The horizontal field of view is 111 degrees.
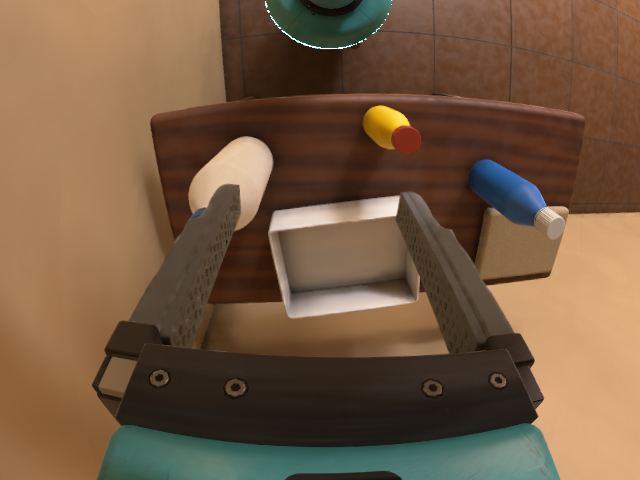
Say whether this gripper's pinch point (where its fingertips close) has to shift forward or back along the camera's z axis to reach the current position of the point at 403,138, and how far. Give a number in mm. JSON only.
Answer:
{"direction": "forward", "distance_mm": 195}

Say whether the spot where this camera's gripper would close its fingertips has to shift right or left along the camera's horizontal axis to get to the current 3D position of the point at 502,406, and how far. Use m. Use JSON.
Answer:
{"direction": "right", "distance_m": 0.035}

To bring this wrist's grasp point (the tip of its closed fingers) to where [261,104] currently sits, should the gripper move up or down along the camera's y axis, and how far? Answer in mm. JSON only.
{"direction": "up", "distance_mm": 194}

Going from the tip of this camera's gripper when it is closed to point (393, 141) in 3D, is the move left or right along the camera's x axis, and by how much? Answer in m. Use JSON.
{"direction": "right", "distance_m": 0.086}

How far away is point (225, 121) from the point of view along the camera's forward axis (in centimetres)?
49.4

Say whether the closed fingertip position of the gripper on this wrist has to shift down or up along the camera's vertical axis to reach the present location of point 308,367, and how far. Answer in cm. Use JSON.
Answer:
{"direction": "down", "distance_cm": 4.4}

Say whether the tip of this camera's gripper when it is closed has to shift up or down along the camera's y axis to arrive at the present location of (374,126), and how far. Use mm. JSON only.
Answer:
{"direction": "up", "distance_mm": 134}

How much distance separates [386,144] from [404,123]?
1.50 inches

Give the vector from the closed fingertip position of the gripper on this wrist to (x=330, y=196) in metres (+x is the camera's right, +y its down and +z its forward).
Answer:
(0.018, -0.055, 0.395)

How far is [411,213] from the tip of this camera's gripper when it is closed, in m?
0.047

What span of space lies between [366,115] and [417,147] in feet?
0.488

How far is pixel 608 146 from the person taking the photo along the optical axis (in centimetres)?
129.9

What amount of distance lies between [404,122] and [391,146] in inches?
1.43

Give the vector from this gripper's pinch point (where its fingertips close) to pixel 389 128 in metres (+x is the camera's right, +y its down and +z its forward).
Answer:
(0.087, -0.121, 0.226)

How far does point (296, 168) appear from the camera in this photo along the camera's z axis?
0.537 meters

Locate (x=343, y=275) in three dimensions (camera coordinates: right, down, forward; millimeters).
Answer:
(45, 68, 632)

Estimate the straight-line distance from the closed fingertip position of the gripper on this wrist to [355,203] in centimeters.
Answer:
39.2

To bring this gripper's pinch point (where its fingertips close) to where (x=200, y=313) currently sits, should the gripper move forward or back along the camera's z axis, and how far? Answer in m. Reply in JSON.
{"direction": "back", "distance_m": 0.065}

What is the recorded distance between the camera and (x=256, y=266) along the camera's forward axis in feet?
2.043

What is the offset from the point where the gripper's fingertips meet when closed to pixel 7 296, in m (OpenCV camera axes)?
(-0.326, 0.078, 0.065)
